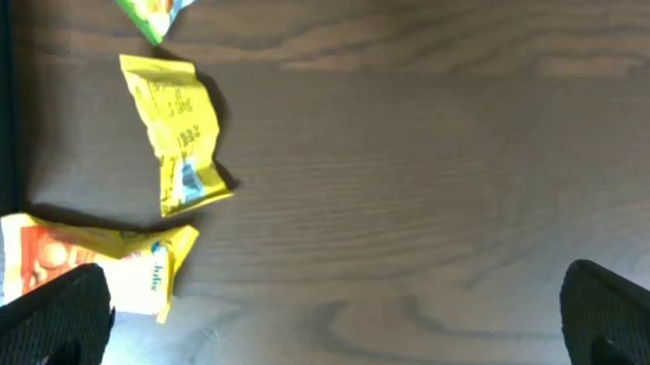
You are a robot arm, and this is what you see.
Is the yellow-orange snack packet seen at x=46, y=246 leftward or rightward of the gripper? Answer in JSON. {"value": "left"}
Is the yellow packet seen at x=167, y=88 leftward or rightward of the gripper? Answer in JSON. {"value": "left"}
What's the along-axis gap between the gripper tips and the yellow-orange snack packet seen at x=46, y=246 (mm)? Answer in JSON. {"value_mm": 159}
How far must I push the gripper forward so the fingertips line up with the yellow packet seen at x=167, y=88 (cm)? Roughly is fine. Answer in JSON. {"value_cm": 22}
